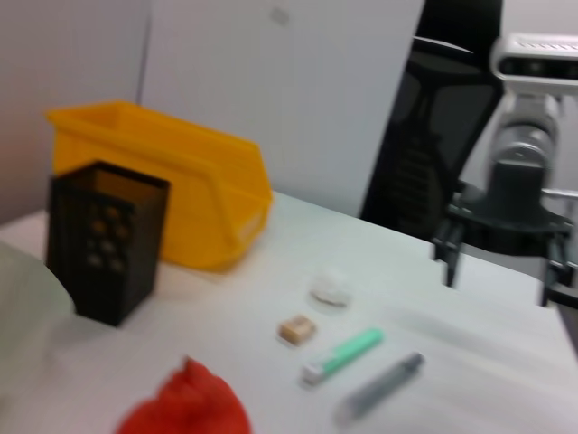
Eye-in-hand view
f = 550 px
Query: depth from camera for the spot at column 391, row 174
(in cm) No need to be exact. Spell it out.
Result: one hundred seventy-seven centimetres
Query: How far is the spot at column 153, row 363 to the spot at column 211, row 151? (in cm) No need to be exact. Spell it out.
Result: thirty centimetres
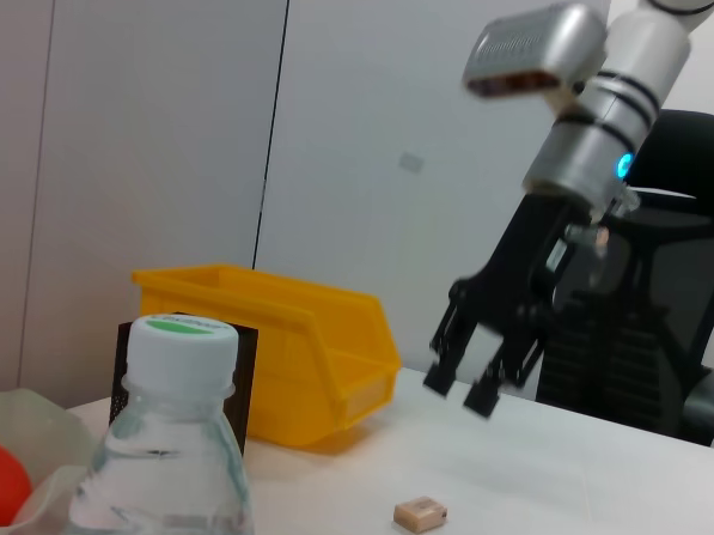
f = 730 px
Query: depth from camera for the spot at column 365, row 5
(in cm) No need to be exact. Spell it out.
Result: ninety-two centimetres
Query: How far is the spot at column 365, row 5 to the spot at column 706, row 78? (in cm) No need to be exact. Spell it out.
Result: one hundred twelve centimetres
